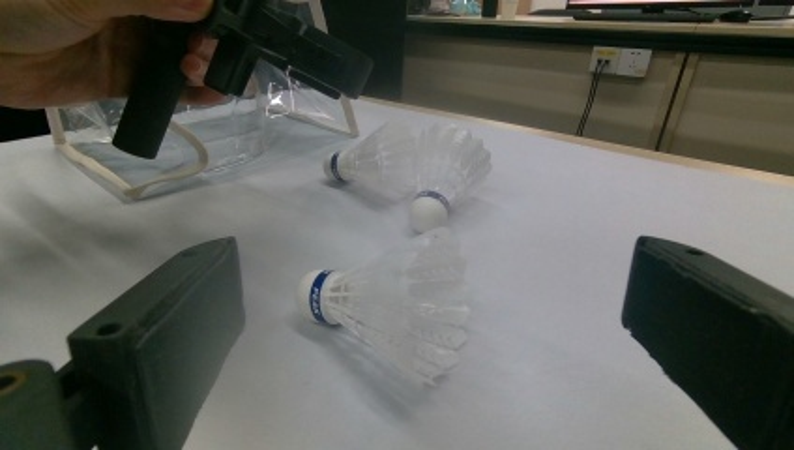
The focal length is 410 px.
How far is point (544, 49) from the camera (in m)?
1.422
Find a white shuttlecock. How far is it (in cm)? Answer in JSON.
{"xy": [397, 299], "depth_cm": 16.2}
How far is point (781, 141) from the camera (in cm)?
116.7
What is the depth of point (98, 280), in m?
0.233
